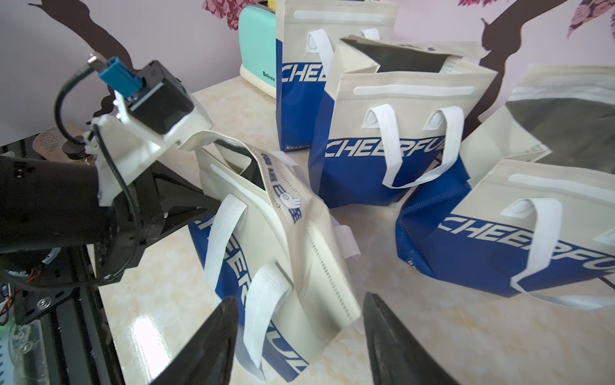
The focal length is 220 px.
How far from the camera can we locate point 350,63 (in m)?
0.265

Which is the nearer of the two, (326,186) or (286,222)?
(286,222)

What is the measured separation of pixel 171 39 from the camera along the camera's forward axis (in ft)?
1.849

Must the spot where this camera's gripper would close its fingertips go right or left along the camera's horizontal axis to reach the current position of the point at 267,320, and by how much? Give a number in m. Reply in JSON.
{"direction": "left", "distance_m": 0.023}

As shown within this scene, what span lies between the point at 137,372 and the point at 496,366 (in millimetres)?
518

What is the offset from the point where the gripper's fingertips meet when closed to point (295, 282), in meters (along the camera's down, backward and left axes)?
(0.007, -0.043, 0.004)

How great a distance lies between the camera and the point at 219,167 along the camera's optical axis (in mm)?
199

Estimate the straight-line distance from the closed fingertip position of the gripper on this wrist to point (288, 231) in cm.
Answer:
4.8

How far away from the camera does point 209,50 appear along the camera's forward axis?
639 mm

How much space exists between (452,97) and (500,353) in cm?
37.1

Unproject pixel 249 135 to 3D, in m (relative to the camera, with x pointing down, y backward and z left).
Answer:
(-0.121, -0.562, 0.131)

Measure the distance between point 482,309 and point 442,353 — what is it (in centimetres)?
10.8

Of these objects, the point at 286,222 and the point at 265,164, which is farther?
the point at 265,164

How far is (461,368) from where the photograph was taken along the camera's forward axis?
0.322 meters

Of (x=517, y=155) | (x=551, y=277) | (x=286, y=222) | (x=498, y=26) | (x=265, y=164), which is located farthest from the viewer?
(x=498, y=26)

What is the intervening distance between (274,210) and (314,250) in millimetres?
36

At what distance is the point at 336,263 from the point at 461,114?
0.254m

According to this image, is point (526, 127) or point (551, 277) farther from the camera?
point (551, 277)

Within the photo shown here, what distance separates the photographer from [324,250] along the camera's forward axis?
140mm

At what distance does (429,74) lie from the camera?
248 mm

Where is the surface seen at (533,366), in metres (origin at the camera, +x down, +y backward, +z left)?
(0.257, -0.328, -0.355)

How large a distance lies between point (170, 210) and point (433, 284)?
430mm

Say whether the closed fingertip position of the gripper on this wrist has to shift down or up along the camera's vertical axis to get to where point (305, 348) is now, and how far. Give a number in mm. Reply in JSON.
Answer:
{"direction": "down", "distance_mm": 61}

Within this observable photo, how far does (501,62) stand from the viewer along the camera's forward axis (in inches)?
16.16

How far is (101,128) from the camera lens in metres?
0.137

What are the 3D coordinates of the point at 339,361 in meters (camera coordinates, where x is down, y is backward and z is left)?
(0.243, -0.319, -0.058)

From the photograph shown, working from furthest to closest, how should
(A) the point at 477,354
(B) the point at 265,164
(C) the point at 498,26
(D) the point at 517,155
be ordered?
(C) the point at 498,26 → (A) the point at 477,354 → (D) the point at 517,155 → (B) the point at 265,164
